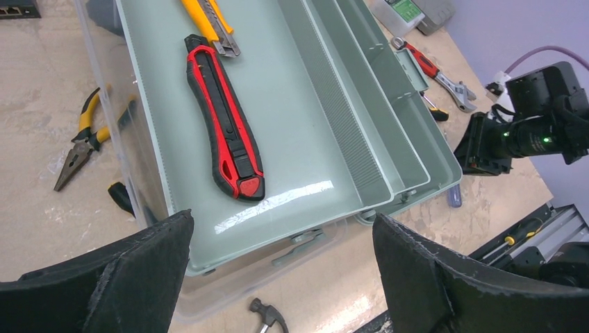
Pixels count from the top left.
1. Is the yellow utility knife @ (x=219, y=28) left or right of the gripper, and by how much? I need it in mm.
left by 66 mm
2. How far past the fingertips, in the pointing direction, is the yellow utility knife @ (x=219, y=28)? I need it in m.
roughly 0.206 m
